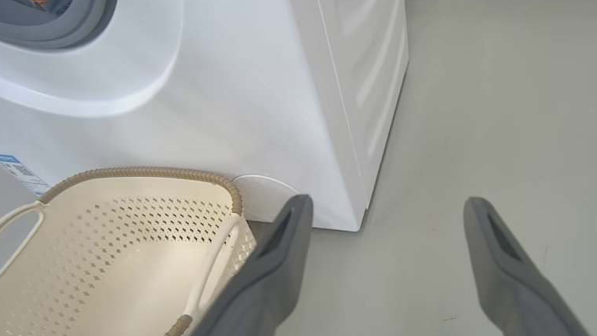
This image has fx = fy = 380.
How far apart are point (590, 153) and point (342, 6) in real space, point to point? 0.396 m
How far apart are point (68, 61) and point (397, 167) in real space, point to point? 0.414 m
How far apart are point (594, 305) and point (191, 133) in real space, point to point? 0.460 m
Estimate depth: point (404, 198). 0.513 m
quick check: point (68, 61) or point (594, 305) closer to cam? Point (594, 305)
Point (590, 153) closer than 0.9 m to the lens? Yes
